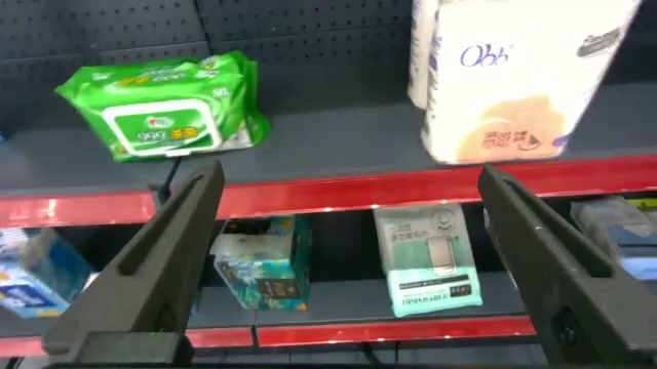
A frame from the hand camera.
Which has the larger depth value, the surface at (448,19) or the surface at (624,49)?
surface at (624,49)
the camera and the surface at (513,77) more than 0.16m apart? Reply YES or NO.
YES
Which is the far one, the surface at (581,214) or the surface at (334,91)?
surface at (581,214)
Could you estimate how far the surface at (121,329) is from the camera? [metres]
0.067
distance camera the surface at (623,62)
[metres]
0.480
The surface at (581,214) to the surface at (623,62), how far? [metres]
0.397
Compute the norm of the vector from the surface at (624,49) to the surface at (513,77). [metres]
0.379
